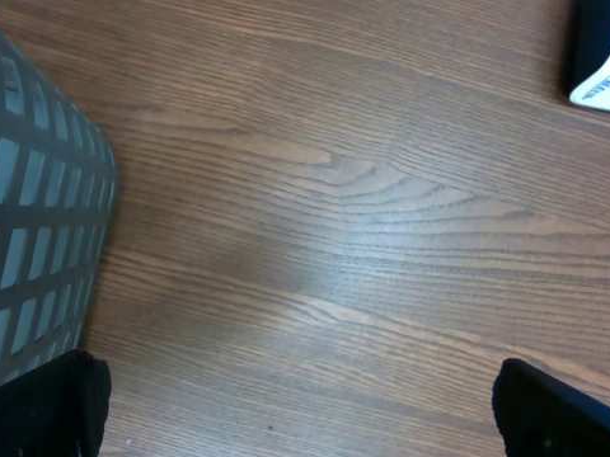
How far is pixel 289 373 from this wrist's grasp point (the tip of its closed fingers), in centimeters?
27.1

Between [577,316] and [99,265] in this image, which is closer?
[99,265]

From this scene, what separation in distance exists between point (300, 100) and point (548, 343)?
0.306 metres

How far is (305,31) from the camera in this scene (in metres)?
0.352

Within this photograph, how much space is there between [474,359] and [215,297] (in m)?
0.232

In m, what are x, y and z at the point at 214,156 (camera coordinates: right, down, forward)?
(-0.076, -0.060, 0.346)

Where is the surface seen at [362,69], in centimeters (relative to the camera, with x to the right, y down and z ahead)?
(5.0, -13.7, 35.6)

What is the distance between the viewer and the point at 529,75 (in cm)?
36.7

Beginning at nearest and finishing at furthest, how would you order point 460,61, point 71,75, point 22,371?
point 22,371
point 71,75
point 460,61

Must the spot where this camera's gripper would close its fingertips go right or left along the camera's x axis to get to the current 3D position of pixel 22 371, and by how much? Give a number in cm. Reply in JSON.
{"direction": "left", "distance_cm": 14.4}

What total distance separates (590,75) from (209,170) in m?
0.315

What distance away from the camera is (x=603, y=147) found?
1.220 feet

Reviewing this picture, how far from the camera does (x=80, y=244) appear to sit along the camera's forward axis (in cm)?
25.5

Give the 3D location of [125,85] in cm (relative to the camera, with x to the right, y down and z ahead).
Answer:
(-15.0, -11.9, 34.1)

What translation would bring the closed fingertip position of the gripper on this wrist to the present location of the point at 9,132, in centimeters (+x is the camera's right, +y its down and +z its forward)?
(-11.1, -7.1, 6.0)

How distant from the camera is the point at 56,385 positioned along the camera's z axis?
0.079 meters

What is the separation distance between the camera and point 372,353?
356 millimetres

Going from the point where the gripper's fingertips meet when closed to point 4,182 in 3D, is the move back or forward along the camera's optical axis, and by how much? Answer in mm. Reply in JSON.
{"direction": "forward", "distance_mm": 64}

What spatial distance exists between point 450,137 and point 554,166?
0.099 meters

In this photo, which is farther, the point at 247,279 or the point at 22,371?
the point at 247,279

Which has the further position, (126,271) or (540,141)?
(540,141)

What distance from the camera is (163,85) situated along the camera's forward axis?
34.3 cm

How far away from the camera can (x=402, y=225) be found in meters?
0.358

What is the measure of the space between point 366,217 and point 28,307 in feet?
0.819

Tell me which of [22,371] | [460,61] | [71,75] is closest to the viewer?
[22,371]

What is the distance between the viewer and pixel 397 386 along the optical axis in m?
0.358

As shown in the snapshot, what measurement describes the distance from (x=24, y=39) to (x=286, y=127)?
228mm
